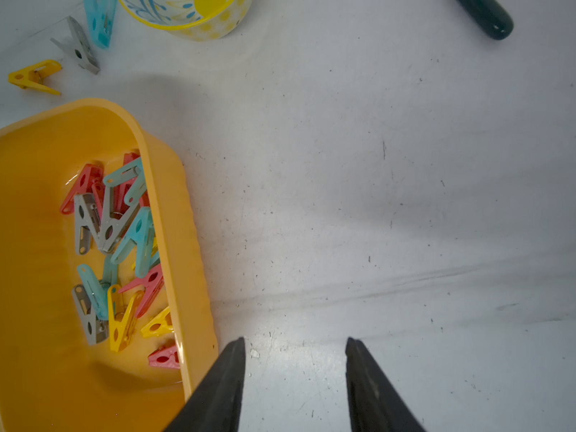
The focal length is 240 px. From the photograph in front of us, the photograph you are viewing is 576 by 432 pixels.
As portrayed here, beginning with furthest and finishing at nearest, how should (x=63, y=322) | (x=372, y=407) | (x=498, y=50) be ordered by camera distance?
(x=63, y=322), (x=498, y=50), (x=372, y=407)

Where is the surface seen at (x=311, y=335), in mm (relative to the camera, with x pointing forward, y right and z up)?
(208, 20, -96)

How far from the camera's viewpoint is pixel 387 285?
197 mm

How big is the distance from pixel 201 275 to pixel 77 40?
255mm

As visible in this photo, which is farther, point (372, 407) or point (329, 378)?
point (329, 378)

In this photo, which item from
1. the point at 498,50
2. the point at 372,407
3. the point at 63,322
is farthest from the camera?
the point at 63,322

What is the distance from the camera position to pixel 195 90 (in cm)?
23.4

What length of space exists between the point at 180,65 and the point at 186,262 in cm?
17.7

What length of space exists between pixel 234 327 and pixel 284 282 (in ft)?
0.20

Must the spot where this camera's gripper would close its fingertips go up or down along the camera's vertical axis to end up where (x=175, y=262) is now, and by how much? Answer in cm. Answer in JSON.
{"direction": "up", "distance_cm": 2.0}

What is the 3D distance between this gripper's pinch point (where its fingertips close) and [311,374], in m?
0.14

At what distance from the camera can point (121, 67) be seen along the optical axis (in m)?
0.25

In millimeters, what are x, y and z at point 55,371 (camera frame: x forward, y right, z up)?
(224, -207, -130)

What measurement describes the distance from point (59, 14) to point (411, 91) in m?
0.37

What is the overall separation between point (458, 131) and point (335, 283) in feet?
0.50

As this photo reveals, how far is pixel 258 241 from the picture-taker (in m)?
0.22

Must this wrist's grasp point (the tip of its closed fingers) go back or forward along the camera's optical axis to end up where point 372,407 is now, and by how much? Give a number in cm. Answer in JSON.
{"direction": "back", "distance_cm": 3.1}

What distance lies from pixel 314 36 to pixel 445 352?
271mm

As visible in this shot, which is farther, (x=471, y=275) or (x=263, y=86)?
(x=263, y=86)

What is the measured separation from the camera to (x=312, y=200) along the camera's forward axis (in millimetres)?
210

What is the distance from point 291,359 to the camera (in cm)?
21.1

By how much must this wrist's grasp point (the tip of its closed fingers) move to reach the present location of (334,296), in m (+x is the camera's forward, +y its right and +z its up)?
(0.110, 0.036, -0.013)

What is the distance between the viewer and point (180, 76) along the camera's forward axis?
0.779 ft

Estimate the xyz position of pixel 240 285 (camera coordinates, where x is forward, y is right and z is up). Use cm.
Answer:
(22.1, -4.2, -5.8)

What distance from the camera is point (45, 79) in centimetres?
26.7

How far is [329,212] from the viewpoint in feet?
0.68
